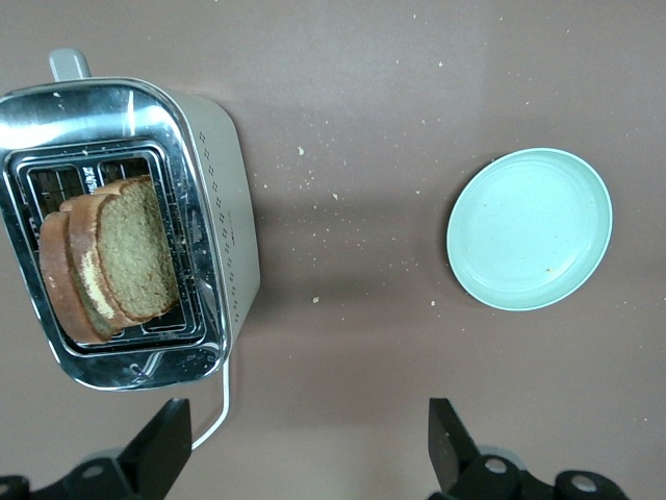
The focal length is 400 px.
Is the spot at (384, 88) set back farther from the camera than the spot at (222, 474)? Write 1 for yes and 0 for no.
0
Determine whether the spot at (567, 225) or the spot at (225, 444) is closer to the camera.
spot at (567, 225)
How far is the spot at (257, 281) from where the picture was taken? Answer in mm. Roughly is fine.
478
Say the depth of the spot at (60, 107). Answer in mm. Roughly is fine.
275
What's the depth of the spot at (373, 418) in this frame? Answer in mm. Roughly is fine.
575
